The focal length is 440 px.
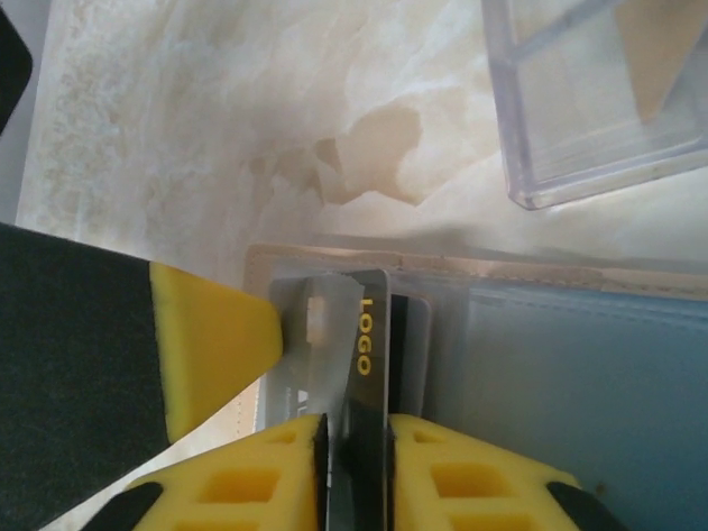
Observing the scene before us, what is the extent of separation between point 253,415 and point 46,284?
8.4 centimetres

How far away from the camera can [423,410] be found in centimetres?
10.1

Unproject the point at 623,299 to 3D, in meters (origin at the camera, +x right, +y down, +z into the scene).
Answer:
(0.047, 0.006, 0.076)

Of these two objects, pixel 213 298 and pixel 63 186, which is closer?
pixel 213 298

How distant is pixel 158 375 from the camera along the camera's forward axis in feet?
0.28

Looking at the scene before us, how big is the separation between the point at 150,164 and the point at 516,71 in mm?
197

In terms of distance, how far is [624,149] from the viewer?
0.259ft

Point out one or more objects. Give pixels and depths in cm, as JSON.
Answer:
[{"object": "grey card", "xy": [371, 320], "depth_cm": 8.7}, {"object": "card holder", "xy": [331, 255], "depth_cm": 12.8}]

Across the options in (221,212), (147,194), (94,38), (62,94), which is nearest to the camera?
(221,212)

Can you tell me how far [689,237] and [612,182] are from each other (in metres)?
0.02

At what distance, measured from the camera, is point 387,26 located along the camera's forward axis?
0.12m

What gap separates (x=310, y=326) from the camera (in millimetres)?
108

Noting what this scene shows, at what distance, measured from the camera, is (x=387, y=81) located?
12.1cm

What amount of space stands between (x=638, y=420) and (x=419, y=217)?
0.200 feet

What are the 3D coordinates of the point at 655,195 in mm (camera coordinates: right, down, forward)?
(52, -12, 75)

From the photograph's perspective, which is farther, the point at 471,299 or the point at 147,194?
the point at 147,194

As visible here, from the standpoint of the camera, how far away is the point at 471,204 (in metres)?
0.10

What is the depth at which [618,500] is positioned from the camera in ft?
0.24
